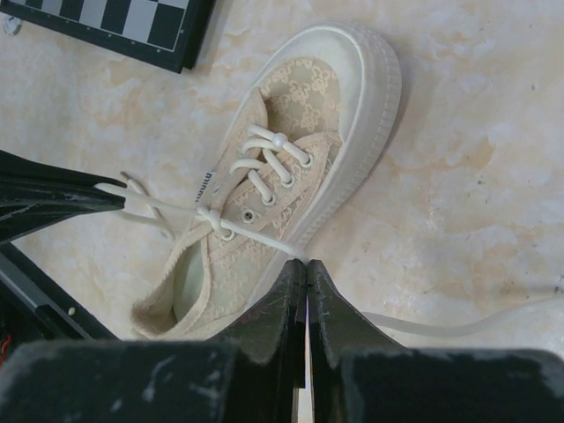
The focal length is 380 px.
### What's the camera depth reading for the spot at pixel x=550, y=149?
20.2 cm

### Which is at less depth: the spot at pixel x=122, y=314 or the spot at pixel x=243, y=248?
the spot at pixel x=243, y=248

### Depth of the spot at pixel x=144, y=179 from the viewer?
37.6 cm

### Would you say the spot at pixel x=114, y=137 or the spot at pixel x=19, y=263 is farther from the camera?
the spot at pixel x=19, y=263

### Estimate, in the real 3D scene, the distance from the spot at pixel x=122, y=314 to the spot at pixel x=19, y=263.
19.6 cm

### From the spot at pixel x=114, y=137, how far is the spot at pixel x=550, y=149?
38.0 cm

